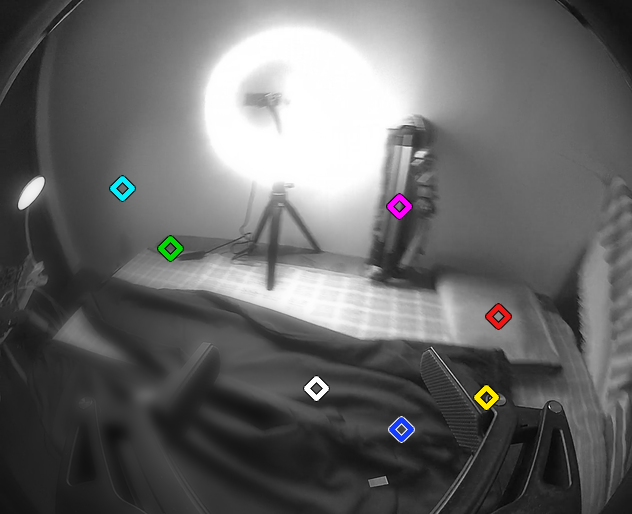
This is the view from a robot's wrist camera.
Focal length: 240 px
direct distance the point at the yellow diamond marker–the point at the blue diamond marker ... 20.6cm.
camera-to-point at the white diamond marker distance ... 27.5cm.
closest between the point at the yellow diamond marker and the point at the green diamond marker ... The point at the yellow diamond marker.
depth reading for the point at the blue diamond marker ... 21.6cm.
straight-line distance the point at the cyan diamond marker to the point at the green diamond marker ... 34.1cm.
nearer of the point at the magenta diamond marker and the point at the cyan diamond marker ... The point at the magenta diamond marker.
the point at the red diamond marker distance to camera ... 34.5cm.
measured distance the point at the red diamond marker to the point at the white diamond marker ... 34.0cm.
